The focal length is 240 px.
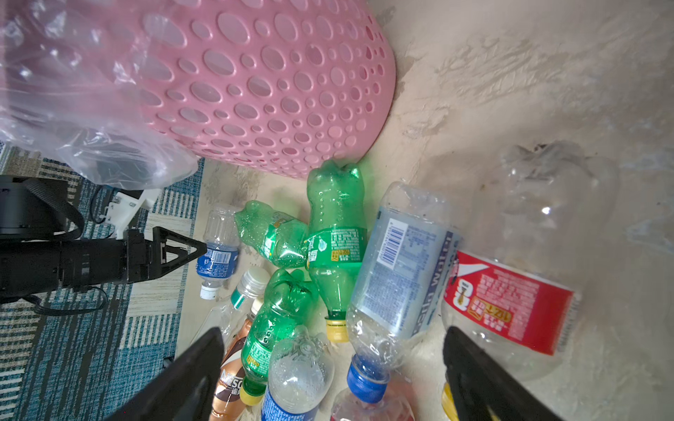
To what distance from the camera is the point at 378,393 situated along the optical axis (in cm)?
18.7

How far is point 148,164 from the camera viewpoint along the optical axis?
193 mm

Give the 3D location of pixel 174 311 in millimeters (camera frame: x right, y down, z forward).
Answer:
(-445, 273, 665)

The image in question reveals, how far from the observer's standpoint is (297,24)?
160 millimetres

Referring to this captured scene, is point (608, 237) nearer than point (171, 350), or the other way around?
point (608, 237)

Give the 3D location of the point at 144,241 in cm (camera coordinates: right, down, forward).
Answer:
(-25.3, 4.2, 31.8)

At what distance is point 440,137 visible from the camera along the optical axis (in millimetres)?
224

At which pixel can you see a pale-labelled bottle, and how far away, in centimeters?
[401, 269], 16.9 centimeters

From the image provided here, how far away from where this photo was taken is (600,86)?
155mm

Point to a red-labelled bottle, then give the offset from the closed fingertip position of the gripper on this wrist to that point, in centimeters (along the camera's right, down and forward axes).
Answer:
(510, 302), offset (9.1, -0.6, 2.5)

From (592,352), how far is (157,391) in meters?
0.21

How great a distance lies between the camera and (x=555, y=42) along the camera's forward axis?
0.576ft

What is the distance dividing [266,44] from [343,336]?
22.1cm

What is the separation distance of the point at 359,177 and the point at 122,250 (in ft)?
1.07

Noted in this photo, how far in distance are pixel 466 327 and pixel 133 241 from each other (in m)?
0.38

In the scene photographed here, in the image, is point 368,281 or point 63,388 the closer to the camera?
point 368,281

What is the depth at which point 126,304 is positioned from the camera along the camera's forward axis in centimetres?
59.8

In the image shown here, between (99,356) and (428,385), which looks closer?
(428,385)

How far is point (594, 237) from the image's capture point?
14.5 centimetres
